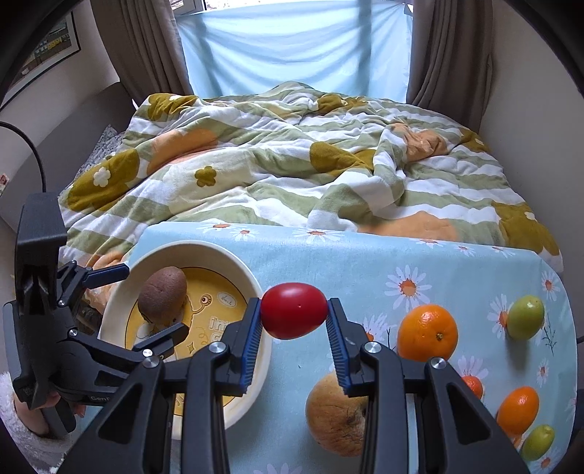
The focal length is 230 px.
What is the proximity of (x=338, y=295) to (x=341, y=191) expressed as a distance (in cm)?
26.5

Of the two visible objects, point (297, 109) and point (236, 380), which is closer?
point (236, 380)

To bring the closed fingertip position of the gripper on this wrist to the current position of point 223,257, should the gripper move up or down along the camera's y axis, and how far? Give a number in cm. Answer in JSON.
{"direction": "up", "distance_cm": 2.9}

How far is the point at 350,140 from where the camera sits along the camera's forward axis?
0.665 metres

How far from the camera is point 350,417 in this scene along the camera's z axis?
10.6 cm

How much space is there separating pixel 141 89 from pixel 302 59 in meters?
0.982

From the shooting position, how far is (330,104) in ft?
2.628

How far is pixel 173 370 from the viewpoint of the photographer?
0.066 m

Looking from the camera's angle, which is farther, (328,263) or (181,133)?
(181,133)

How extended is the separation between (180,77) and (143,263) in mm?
1298

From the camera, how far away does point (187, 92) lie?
38.47 inches

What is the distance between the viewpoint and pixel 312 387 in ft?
0.558

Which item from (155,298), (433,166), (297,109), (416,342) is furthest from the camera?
(297,109)

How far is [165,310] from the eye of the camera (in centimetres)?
18.6

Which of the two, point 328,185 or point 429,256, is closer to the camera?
point 429,256

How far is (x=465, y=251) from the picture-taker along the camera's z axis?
226 millimetres

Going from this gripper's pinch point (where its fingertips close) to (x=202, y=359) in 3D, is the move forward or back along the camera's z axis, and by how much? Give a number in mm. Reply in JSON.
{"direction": "back", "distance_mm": 62}

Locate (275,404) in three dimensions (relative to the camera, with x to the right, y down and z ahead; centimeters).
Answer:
(-1.5, 13.7, 16.4)

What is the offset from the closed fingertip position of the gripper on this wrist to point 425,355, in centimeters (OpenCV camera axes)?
(10.3, 4.7, 1.0)

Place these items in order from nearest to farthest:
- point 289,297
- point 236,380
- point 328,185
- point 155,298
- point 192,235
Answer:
point 236,380
point 289,297
point 155,298
point 192,235
point 328,185

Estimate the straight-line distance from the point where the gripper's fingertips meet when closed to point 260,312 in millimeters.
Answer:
27

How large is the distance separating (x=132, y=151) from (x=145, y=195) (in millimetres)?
213

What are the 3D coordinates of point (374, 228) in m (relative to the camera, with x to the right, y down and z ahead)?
(0.171, -0.043, 0.444)

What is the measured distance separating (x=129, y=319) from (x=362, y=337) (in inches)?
10.12

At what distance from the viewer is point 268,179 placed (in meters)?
0.581

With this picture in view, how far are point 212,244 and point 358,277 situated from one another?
0.153 metres

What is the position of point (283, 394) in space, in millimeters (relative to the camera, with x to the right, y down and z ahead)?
(-8, 128, 168)
